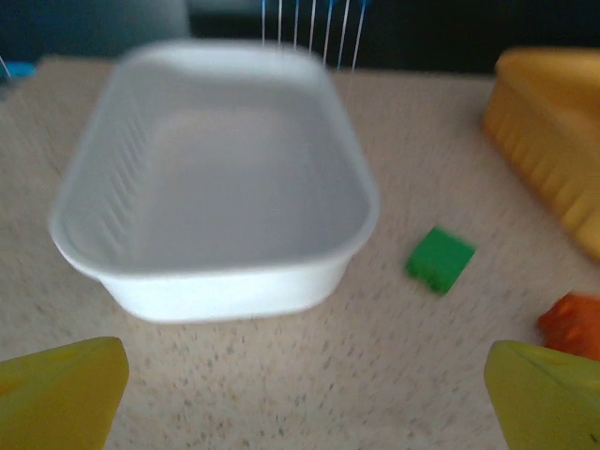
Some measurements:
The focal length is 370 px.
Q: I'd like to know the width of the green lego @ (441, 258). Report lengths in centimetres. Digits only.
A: 3.1
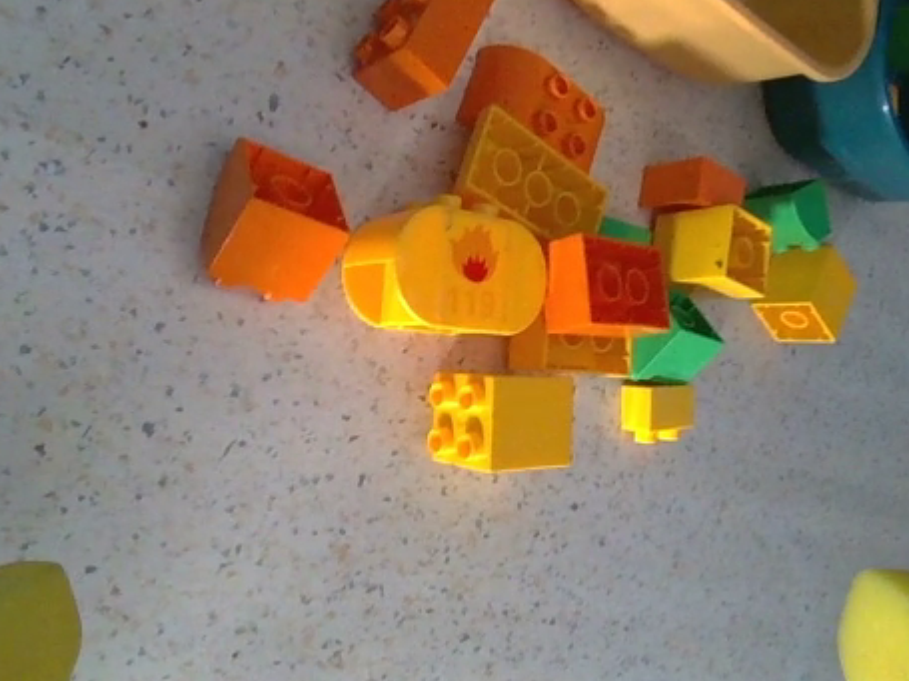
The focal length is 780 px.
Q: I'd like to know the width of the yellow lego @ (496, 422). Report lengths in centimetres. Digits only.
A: 3.1
